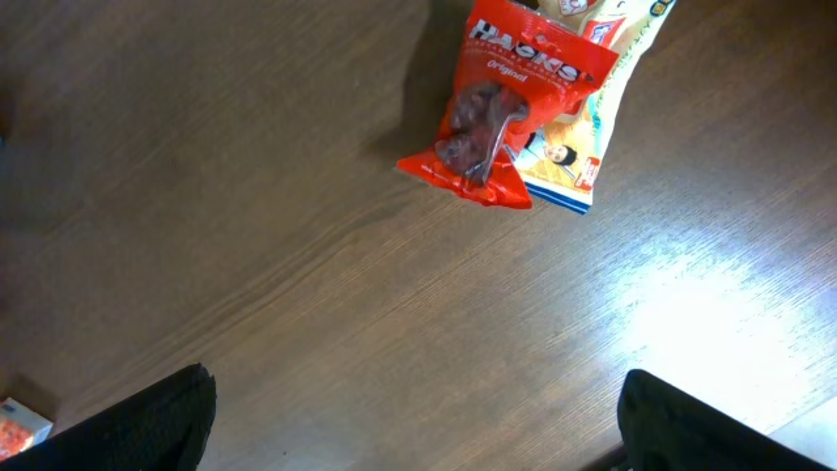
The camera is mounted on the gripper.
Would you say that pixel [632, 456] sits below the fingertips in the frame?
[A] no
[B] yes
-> B
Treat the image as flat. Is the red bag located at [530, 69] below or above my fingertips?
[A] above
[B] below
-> A
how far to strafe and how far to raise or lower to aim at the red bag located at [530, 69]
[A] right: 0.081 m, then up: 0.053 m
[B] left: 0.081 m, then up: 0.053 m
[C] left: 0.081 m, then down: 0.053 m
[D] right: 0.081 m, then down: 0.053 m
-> A
